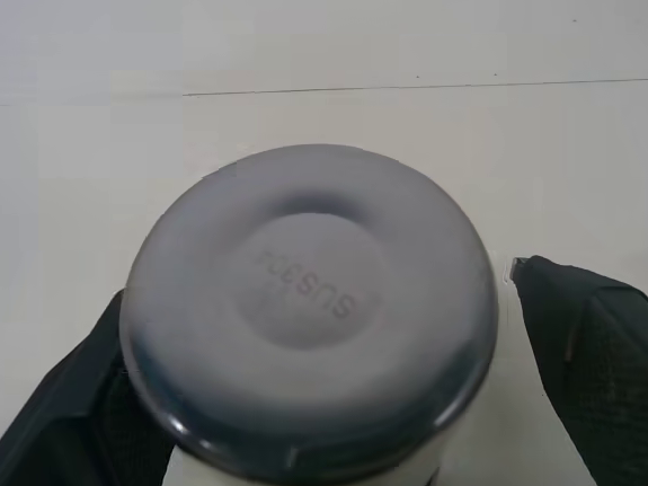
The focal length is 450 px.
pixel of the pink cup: Not found
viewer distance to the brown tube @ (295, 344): No brown tube in this image
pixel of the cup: (311, 311)
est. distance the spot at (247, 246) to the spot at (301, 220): 0.9 centimeters
